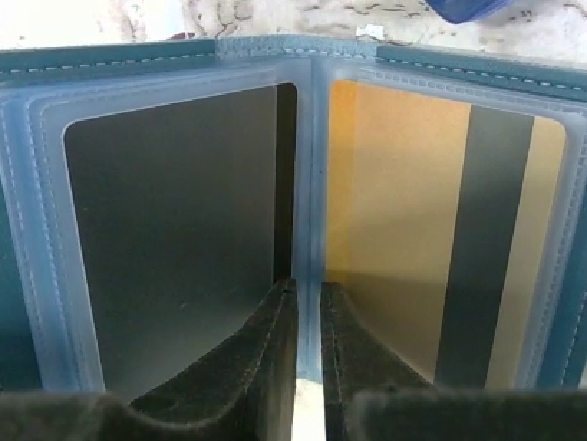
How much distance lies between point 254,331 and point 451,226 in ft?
0.159

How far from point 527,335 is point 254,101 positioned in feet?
0.259

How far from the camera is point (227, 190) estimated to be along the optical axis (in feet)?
0.414

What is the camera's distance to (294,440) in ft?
0.643

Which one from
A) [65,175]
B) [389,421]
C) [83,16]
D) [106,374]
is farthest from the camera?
[83,16]

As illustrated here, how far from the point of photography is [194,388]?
0.081 metres

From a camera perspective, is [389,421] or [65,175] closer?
[389,421]

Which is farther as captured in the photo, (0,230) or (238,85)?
(238,85)

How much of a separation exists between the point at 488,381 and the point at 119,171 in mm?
93

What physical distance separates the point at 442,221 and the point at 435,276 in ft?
0.045

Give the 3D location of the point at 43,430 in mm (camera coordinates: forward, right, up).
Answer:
(35, -15, -13)

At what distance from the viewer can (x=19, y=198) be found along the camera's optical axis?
0.318 feet

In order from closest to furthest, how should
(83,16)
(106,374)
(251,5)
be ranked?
(106,374), (251,5), (83,16)

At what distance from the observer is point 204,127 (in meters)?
0.116

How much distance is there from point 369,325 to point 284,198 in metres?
0.039

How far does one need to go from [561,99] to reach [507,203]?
0.89 inches

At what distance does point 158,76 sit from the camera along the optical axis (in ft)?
0.352

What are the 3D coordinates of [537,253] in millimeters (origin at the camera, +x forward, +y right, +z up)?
(113, 50, -7)

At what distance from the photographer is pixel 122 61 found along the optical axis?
10.7 cm

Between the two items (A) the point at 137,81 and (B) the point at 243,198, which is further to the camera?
(B) the point at 243,198

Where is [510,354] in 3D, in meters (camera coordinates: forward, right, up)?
(0.123, 0.049, -0.030)

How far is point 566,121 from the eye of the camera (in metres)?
0.102

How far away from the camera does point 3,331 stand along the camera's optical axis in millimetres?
107
